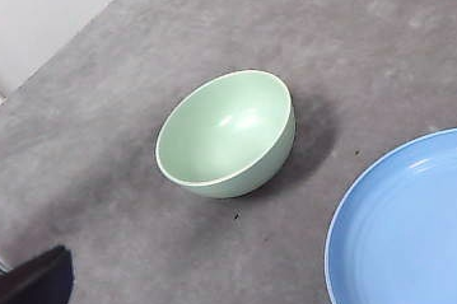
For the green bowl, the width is 132 mm.
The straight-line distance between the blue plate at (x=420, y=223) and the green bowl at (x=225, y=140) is 224 mm.
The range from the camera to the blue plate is 427 mm.
